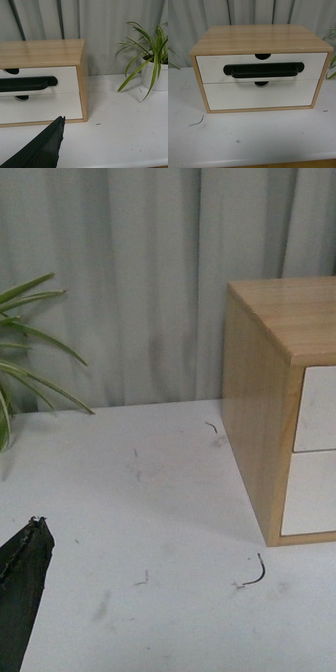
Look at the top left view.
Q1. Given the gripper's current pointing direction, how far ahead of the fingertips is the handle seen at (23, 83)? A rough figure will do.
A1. Approx. 23 centimetres

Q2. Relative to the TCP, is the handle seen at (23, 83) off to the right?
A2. No

